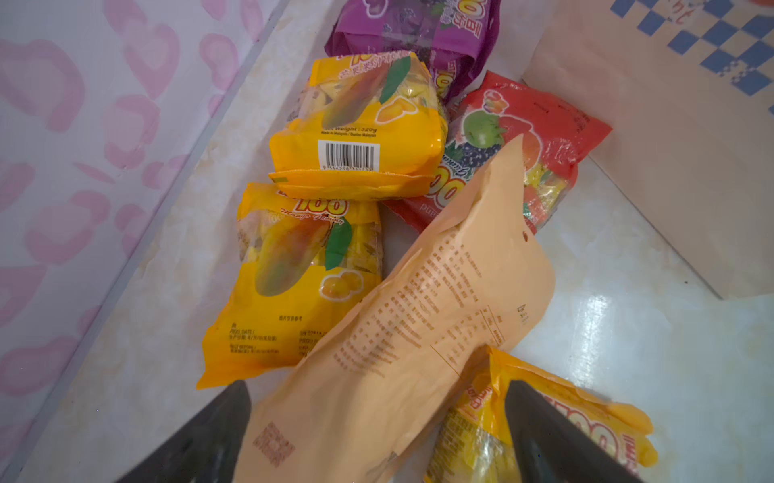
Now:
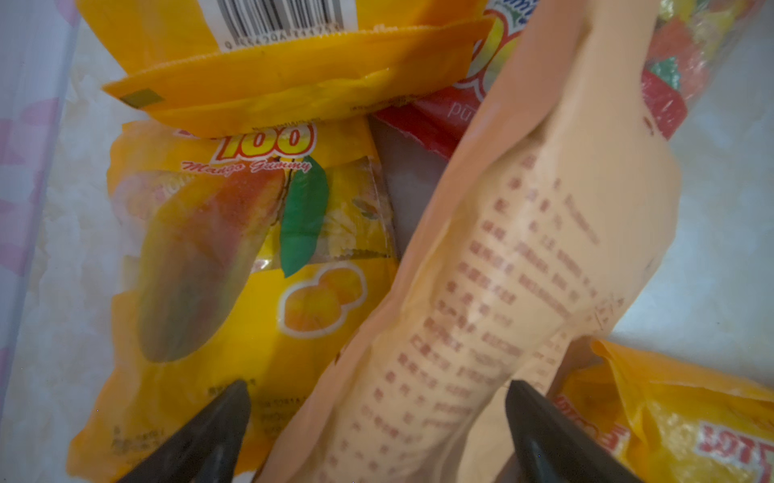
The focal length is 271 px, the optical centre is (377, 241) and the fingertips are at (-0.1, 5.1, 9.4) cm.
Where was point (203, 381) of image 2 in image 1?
[279, 310]
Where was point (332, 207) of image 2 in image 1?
[352, 243]
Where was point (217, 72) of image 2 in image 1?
[316, 176]
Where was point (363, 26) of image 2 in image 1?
[381, 171]
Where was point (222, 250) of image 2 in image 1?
[297, 252]
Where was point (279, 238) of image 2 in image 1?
[324, 253]
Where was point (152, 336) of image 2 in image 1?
[261, 283]
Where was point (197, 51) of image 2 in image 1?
[311, 167]
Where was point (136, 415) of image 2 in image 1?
[245, 319]
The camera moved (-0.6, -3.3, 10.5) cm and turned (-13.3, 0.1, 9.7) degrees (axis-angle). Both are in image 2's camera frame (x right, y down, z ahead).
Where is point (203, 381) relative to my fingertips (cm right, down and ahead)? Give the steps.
In image 1: (279, 310)
Lens distortion: small
With the camera's turn undone = (279, 310) rotated by (13.3, -0.1, -9.7) degrees = (289, 261)
Parallax in y = 261 − 381 = -120 px
Pixels from centre = 261 − 241 = 20 px
Depth = (focal length × move down − pixels from centre × move ahead) ÷ parallax = (271 × (-3.3) − 20 × 10.5) ÷ (-120) = (-894.3 − 210) ÷ (-120) = -1104.3 ÷ (-120) = 9.2 cm
Right of the camera ≈ -5.9 cm
Down from the camera ≈ 4.4 cm
From the fingertips = (right, down, depth) − fingertips = (-5.9, 4.4, 9.2) − (-0.1, 5.1, 9.4) = (-5.8, -0.7, -0.2) cm
Would closing now pinch that exact spot? no
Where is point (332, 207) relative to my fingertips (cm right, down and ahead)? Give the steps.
In image 1: (352, 243)
Lens distortion: small, but non-square pixels can throw off triangulation
Depth ≈ 11.4 cm
Right of the camera = (x − centre x) × depth ÷ focal length = (332 − 377) × 11.4 ÷ 271 = -1.9 cm
Down from the camera = (y − centre y) × depth ÷ focal length = (207 − 241) × 11.4 ÷ 271 = -1.4 cm
From the fingertips = (right, down, depth) − fingertips = (-1.9, -1.4, 11.4) − (-0.1, 5.1, 9.4) = (-1.8, -6.5, 2.0) cm
Would closing now pinch that exact spot? no
